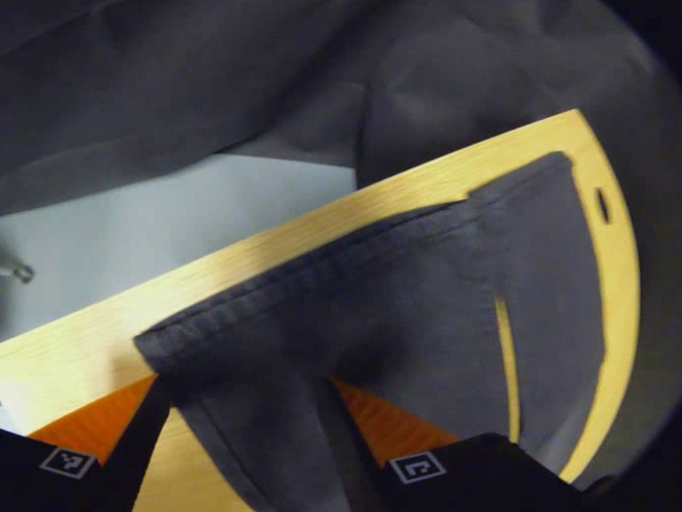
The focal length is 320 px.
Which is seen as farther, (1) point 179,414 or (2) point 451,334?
(2) point 451,334

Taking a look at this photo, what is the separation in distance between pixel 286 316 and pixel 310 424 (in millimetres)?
76

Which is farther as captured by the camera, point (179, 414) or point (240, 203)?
point (240, 203)

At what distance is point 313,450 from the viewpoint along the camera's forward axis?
0.520 feet

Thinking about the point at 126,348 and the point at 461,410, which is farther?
the point at 461,410

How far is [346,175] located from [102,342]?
114.6 cm

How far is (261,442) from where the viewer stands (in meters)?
0.15

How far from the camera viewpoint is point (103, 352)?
0.12m

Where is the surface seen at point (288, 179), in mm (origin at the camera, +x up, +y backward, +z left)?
(309, -1090, 177)

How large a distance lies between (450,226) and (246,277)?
13.3cm

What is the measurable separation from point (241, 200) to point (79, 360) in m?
0.97

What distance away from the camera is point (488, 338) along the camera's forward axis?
0.21m

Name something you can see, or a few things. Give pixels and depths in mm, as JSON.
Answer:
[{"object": "jeans", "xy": [408, 307], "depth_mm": 187}]

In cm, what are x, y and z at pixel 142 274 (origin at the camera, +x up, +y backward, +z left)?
(-7.1, -87.7, 63.7)

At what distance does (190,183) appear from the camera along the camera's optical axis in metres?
0.94

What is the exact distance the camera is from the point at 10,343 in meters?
0.10

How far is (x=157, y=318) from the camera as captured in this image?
0.451ft

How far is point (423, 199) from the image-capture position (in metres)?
0.19
